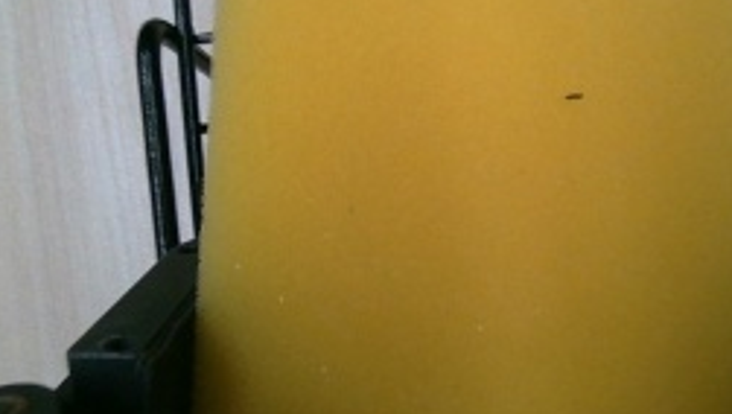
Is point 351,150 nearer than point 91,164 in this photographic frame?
Yes

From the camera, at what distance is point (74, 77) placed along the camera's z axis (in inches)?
6.41

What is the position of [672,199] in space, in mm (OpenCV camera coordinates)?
(30, -1, 60)

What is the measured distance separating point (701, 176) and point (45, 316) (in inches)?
6.12

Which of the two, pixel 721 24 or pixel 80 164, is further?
pixel 80 164

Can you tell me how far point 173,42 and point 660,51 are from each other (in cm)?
9.0

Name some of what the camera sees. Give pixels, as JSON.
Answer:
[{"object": "sponge", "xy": [497, 208]}]

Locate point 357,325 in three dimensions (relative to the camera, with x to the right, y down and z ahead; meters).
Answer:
(-0.001, 0.012, 0.064)

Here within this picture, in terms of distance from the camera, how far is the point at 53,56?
164mm

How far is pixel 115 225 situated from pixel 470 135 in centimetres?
12.3

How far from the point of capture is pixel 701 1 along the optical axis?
0.196 ft

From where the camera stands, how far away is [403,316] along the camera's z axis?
2.51 inches

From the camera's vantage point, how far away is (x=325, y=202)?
0.065 m

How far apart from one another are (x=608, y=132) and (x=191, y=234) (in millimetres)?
121

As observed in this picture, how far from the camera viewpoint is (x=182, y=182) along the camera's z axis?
0.160 meters

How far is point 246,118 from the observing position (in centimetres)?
6.7

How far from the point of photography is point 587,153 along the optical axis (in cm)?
6.0
